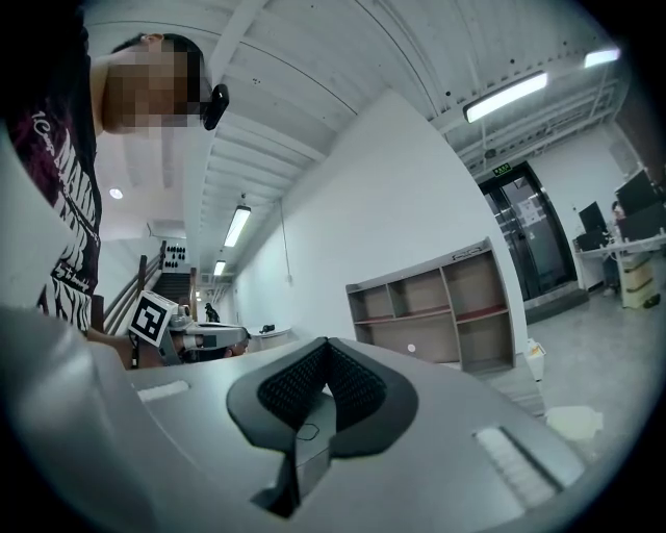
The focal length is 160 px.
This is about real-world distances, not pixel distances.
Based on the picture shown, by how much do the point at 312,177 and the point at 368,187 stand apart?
0.842 m

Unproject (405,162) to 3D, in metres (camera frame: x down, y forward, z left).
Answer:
(-0.667, 0.890, -0.489)

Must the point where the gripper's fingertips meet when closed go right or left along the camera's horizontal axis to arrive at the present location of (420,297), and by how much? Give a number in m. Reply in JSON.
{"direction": "right", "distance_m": 0.526}

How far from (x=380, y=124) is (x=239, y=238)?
3.216 metres

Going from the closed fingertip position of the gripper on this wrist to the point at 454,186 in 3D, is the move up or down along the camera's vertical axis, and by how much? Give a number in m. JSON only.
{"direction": "up", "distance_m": 0.473}

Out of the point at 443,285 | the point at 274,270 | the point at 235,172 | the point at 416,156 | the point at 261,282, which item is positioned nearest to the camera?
the point at 443,285

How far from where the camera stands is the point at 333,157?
1413 mm

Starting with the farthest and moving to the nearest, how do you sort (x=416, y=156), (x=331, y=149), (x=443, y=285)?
(x=331, y=149)
(x=416, y=156)
(x=443, y=285)

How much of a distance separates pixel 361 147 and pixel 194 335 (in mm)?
1539

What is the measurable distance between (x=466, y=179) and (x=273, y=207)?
2493mm

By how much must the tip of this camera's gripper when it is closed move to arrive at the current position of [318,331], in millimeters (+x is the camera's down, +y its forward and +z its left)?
(630, 1384, 121)

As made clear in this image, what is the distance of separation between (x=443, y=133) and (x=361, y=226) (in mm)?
1780

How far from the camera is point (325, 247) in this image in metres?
1.450

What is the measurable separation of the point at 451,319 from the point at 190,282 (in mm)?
4877

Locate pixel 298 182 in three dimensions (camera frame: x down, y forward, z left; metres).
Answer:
(-1.042, 1.890, 0.436)

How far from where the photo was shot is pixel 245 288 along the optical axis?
3594mm

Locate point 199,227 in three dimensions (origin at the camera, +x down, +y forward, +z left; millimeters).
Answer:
(-580, 2088, 2157)

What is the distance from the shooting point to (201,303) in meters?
4.982

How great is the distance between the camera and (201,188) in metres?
1.454

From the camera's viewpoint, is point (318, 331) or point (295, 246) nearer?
point (318, 331)

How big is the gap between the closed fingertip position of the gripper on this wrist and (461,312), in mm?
906

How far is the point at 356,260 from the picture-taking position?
1.183 m

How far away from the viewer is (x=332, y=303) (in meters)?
1.364

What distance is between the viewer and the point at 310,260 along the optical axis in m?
1.611

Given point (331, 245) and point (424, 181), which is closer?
point (424, 181)

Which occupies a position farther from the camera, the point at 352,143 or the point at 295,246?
the point at 295,246

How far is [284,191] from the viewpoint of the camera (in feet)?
7.029
